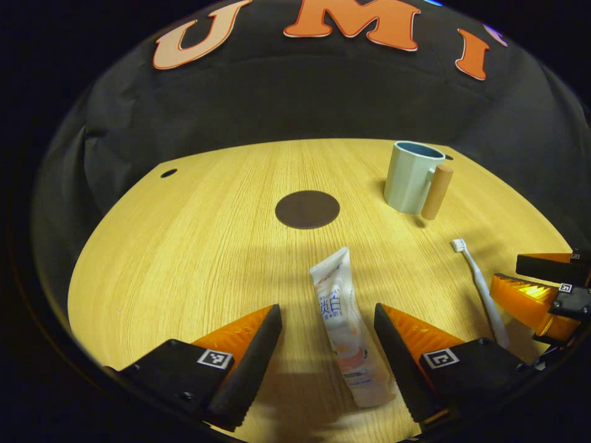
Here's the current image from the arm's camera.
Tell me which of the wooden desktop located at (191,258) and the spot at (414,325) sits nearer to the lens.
The spot at (414,325)
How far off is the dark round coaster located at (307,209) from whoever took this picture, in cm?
About 28 centimeters
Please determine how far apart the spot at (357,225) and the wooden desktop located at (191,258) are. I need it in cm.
About 22 centimeters
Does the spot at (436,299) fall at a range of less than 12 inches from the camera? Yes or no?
Yes
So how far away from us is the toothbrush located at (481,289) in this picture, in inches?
About 5 inches
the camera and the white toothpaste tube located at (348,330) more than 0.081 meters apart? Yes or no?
Yes
